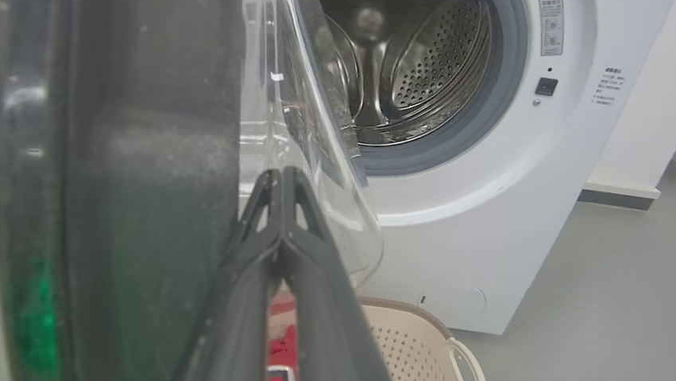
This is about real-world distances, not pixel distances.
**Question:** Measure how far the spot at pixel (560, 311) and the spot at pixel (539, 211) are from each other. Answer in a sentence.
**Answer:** A straight line from the spot at pixel (560, 311) to the spot at pixel (539, 211) would be 38.2 centimeters long.

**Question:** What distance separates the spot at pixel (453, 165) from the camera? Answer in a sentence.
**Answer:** The camera is separated from the spot at pixel (453, 165) by 59.4 centimeters.

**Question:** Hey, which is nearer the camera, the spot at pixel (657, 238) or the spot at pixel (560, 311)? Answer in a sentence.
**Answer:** Checking the spot at pixel (657, 238) against the spot at pixel (560, 311), the one with less depth is the spot at pixel (560, 311).

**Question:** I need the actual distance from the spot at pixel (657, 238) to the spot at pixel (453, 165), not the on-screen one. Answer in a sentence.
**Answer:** Going straight from the spot at pixel (657, 238) to the spot at pixel (453, 165) covers 92.8 centimeters.

